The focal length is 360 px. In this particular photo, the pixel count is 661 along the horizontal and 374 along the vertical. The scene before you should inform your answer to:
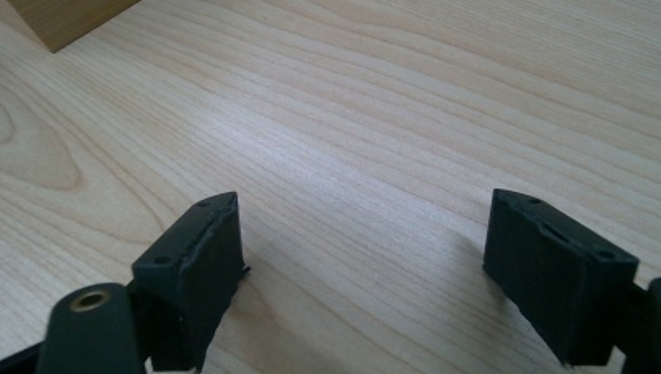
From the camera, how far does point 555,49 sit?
148mm

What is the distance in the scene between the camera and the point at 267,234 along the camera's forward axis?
108mm

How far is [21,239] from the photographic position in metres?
0.108

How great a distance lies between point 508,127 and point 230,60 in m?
0.112

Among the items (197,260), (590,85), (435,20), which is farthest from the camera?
(435,20)

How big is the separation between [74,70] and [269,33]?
0.267ft

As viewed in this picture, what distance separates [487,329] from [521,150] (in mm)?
64

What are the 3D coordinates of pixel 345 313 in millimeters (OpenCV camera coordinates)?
(4, 34, 96)

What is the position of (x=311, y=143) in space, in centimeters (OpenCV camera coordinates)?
(-0.6, -1.5, 12.5)

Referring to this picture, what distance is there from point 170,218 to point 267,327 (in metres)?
0.046

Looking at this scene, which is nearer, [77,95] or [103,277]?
[103,277]

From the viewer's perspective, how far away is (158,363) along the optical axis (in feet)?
0.202

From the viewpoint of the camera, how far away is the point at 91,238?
4.25 inches

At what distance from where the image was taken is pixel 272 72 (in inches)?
5.63

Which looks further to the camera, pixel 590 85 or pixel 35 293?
pixel 590 85

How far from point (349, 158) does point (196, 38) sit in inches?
3.60

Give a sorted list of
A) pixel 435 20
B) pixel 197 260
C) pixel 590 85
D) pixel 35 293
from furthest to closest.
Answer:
pixel 435 20 → pixel 590 85 → pixel 35 293 → pixel 197 260

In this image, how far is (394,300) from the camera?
3.84 inches

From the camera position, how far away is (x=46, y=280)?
0.101 m

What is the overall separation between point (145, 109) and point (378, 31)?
101 millimetres

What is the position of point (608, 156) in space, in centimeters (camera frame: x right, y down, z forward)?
(9.6, -1.0, 12.0)

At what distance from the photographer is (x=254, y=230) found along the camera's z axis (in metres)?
0.109

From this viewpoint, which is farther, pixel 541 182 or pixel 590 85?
pixel 590 85
